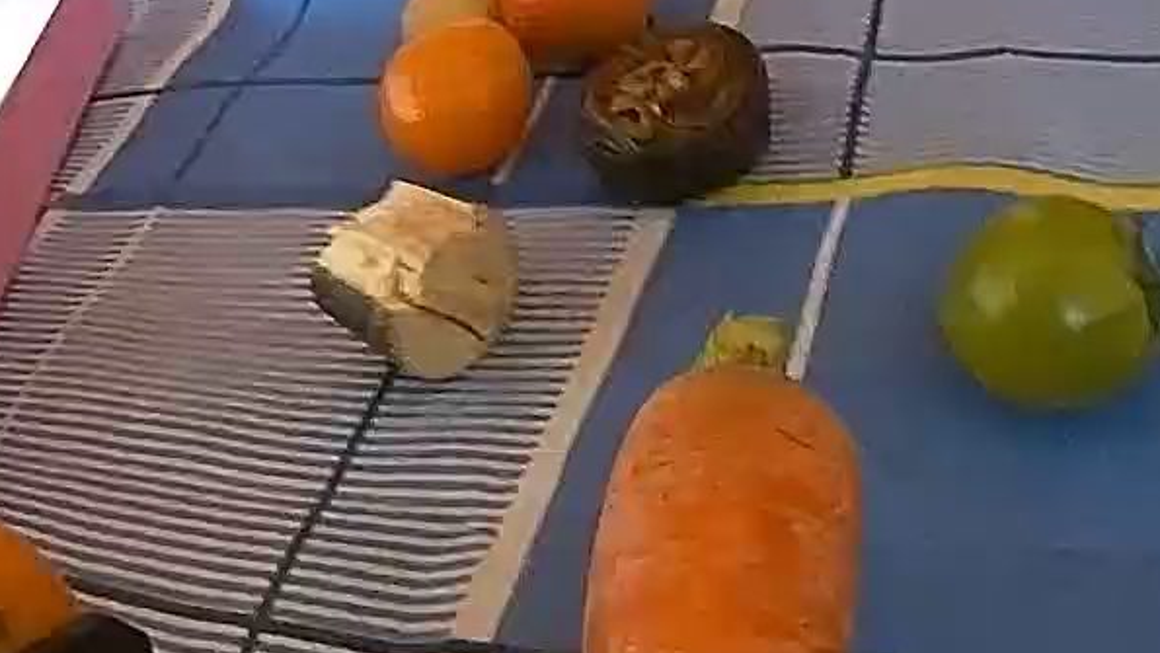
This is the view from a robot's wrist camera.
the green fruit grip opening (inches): 1.3
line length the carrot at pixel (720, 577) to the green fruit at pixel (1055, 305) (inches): 3.0
